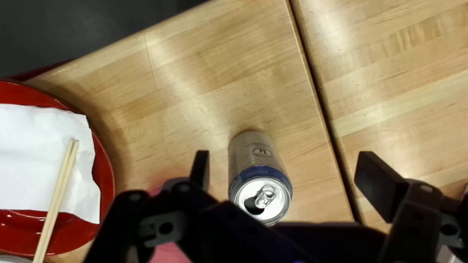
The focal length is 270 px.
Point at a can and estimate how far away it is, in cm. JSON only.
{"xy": [260, 186], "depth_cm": 25.8}
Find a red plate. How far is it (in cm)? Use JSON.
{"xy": [22, 222], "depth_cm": 39.2}
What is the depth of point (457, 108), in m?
0.354
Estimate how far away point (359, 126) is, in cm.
36.4
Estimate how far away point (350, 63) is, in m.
0.338
